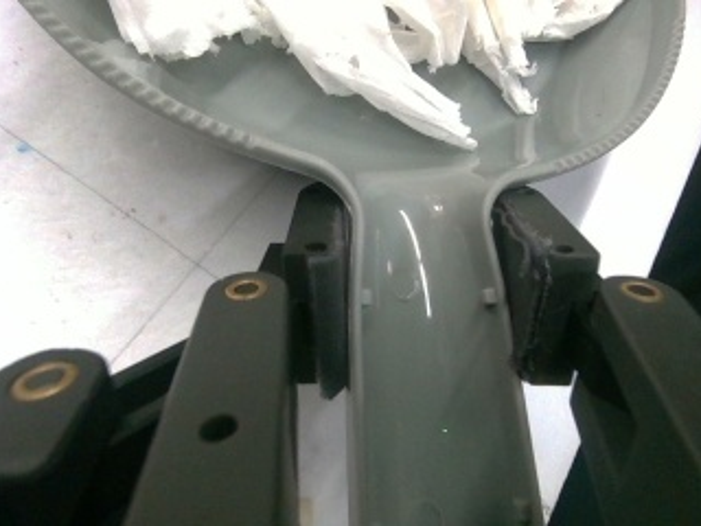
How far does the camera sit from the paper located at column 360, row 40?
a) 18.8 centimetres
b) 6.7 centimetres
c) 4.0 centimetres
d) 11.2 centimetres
d) 11.2 centimetres
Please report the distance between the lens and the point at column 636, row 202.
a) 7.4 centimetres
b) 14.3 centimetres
b) 14.3 centimetres
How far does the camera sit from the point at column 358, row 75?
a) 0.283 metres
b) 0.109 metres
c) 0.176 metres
b) 0.109 metres
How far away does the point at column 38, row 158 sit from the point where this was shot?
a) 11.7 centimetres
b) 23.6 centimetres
a) 11.7 centimetres
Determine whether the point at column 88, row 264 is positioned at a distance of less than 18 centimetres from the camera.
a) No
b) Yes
b) Yes
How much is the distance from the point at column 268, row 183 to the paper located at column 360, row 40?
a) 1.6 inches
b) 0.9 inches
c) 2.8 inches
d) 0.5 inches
a) 1.6 inches
